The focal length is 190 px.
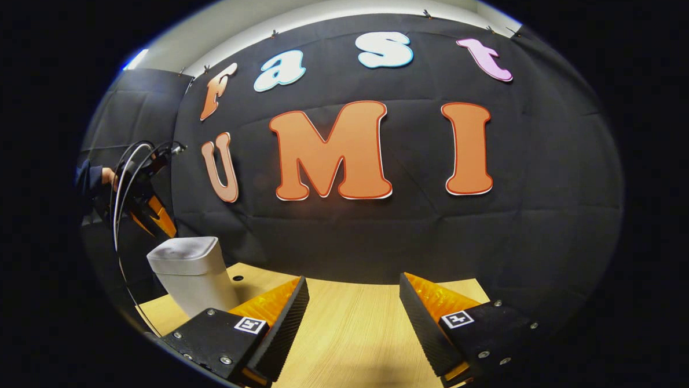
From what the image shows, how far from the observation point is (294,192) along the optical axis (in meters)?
0.57

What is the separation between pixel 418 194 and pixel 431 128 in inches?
8.51

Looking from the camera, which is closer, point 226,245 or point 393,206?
point 393,206

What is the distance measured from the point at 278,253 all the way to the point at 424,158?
0.65m

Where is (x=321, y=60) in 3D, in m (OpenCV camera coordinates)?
(-0.082, -0.533, 0.489)

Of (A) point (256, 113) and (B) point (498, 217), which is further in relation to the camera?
(A) point (256, 113)

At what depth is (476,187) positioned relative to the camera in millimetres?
451

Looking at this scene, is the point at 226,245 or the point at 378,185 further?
the point at 226,245

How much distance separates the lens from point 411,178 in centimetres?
49.3

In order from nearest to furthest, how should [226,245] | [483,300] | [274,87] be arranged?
1. [483,300]
2. [274,87]
3. [226,245]

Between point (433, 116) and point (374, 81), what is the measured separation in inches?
8.44

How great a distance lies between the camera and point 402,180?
0.50m

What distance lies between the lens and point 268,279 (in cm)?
66.2

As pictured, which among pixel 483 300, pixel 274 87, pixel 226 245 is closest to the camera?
pixel 483 300

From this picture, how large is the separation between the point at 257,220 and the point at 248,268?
1.058 feet

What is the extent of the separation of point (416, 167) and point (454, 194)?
148 millimetres

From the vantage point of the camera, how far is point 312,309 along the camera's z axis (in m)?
0.49

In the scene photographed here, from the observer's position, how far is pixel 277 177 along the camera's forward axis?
575 mm

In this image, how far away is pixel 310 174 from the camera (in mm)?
542

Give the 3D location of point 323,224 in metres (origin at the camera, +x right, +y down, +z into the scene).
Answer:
(-0.066, 0.109, 0.582)

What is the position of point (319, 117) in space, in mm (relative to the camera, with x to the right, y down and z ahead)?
(-73, -258, 508)

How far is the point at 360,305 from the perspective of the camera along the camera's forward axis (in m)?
0.51

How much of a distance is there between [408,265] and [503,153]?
526 millimetres
